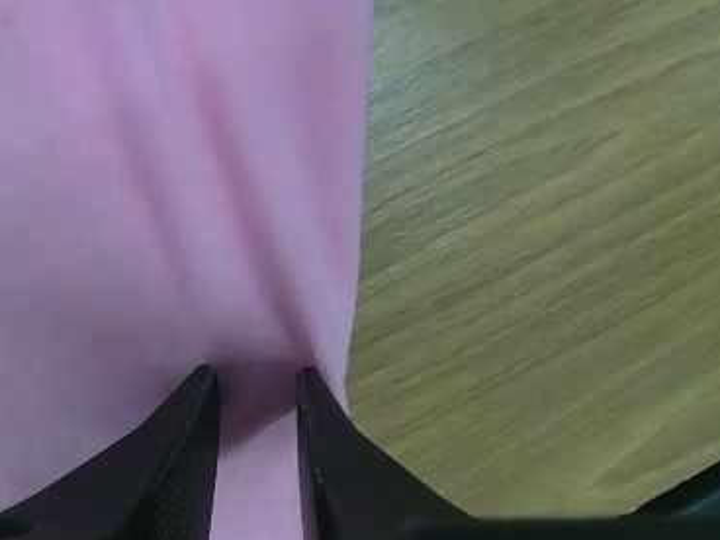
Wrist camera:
If you stretched a string from the surface at (x=155, y=278) straight to the surface at (x=570, y=137), how long would it be, in inches?
3.5
Say whether the surface at (x=605, y=337) sits closer to the lens than the surface at (x=155, y=278) does. Answer yes or no.
No.
Is the distance from the camera to the surface at (x=315, y=417) greater than the distance to the surface at (x=570, y=137)? Answer yes or no.
No.
Distance of the surface at (x=554, y=413) from the lens, in inches?
7.6
how far is the surface at (x=6, y=194) from the surface at (x=315, y=417) in real life
(in inches)
2.6
